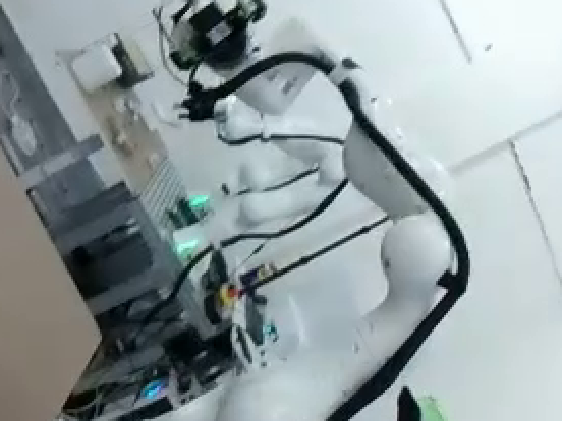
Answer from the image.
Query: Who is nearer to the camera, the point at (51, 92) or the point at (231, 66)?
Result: The point at (231, 66)
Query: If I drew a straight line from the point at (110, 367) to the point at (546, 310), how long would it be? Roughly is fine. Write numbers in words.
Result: Three hundred thirty-four centimetres
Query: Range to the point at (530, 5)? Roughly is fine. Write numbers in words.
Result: Four hundred forty centimetres
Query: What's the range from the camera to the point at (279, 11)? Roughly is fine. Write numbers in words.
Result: Four hundred forty-eight centimetres
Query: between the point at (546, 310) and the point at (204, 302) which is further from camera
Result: The point at (546, 310)
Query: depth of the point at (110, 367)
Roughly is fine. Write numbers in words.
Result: Two hundred ninety-two centimetres
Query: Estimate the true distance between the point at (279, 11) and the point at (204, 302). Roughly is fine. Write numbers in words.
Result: Two hundred twenty-eight centimetres
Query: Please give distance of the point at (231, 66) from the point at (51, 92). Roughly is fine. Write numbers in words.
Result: Three hundred ninety-three centimetres
